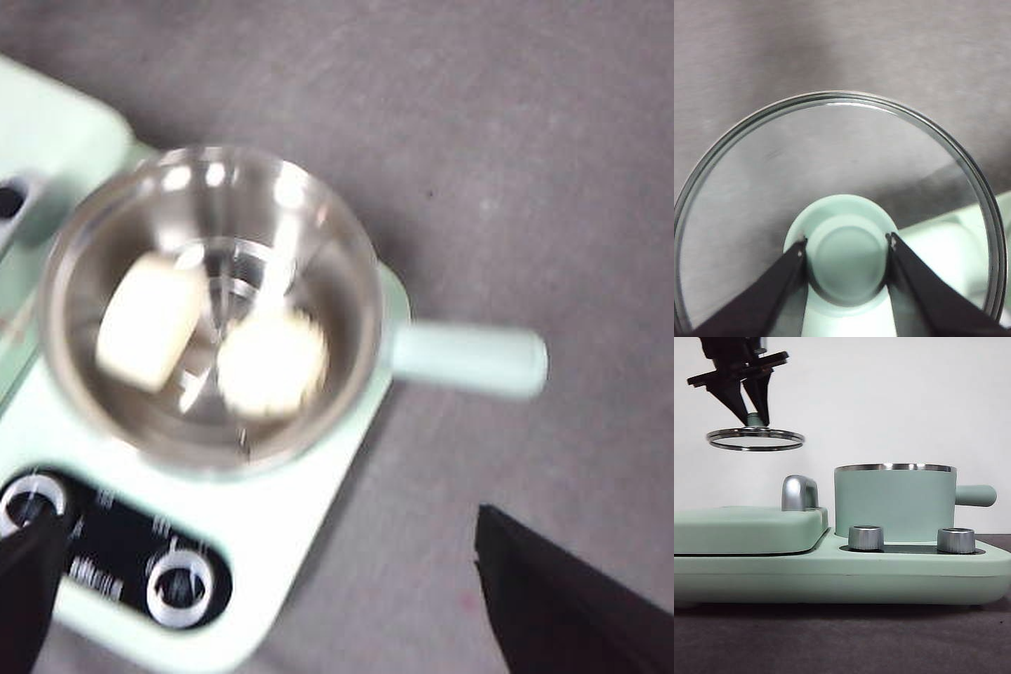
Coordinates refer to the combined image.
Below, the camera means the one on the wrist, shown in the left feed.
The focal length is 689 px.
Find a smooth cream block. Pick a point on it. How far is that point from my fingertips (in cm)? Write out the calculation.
Where the fingertips would meet: pixel (276, 531), depth: about 12.3 cm
Smooth cream block: pixel (145, 319), depth: about 31.4 cm
Ahead = object depth - fingertip depth = 31.4 - 12.3 = 19.1 cm
Right of the fingertips: about -5.8 cm
Down from the fingertips: about -5.1 cm
Distance = sqrt(ahead^2 + right^2 + down^2) = sqrt(19.1^2 + (-5.8)^2 + (-5.1)^2) = 20.6 cm
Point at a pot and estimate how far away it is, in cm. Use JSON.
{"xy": [209, 308], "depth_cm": 33.9}
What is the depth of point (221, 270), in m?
0.343
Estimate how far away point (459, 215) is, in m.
0.475
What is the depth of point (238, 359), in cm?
32.2
